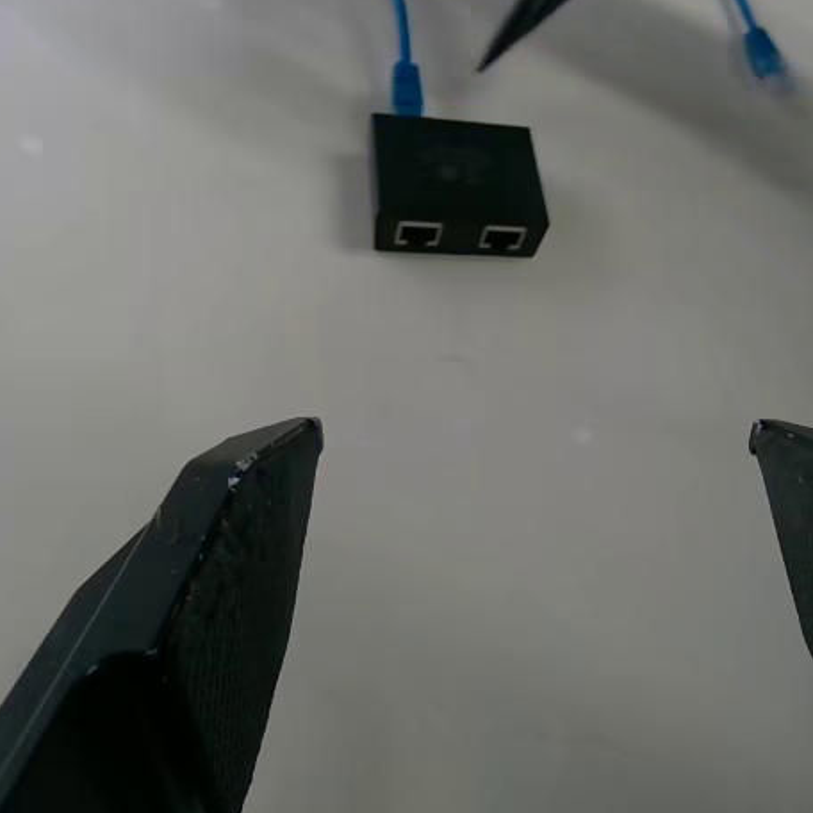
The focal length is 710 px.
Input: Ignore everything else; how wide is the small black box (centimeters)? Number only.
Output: 5
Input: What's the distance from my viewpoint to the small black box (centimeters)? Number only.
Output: 20
